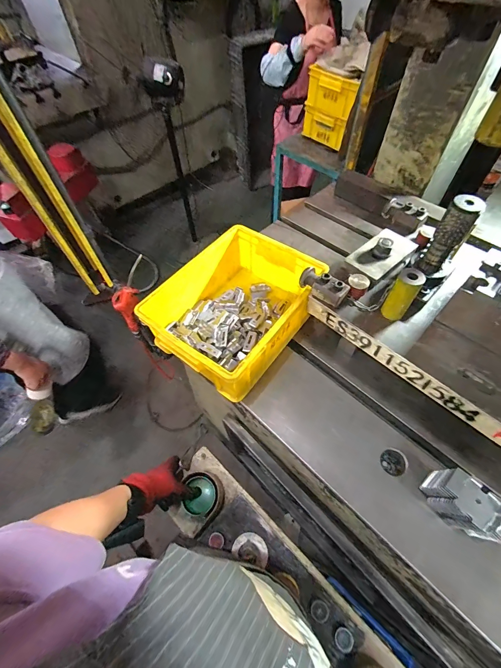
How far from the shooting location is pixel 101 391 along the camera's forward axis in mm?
1630

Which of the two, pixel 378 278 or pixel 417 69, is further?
pixel 417 69

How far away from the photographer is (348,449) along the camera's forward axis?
57.8 centimetres

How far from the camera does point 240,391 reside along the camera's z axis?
59.2cm

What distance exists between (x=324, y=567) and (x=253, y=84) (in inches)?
115.64

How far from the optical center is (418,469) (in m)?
0.53

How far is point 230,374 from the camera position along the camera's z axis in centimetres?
50.4

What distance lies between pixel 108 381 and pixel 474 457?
160.5 centimetres

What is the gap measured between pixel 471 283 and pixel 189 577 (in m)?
0.55

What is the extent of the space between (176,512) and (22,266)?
4.413ft

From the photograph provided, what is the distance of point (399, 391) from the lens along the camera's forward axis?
61.5 cm

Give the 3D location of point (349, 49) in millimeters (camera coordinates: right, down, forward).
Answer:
(404, -1160, 1212)

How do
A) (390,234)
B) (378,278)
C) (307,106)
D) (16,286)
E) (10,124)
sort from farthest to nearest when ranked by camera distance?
(307,106) → (16,286) → (390,234) → (378,278) → (10,124)

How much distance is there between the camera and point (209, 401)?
53.06 inches

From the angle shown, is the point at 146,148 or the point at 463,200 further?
the point at 146,148

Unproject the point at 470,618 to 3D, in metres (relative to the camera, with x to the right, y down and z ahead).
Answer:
(0.315, 0.407, 0.426)

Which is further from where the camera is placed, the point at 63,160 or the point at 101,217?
the point at 101,217

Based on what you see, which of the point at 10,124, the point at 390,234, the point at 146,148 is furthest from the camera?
the point at 146,148

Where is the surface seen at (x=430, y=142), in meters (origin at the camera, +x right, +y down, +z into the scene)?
(0.481, -0.513, 0.797)

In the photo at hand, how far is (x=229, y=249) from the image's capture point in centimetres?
73.8

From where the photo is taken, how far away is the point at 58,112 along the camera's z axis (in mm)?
1786

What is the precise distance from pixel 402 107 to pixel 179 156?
1484 millimetres

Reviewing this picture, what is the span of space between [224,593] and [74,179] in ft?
6.24
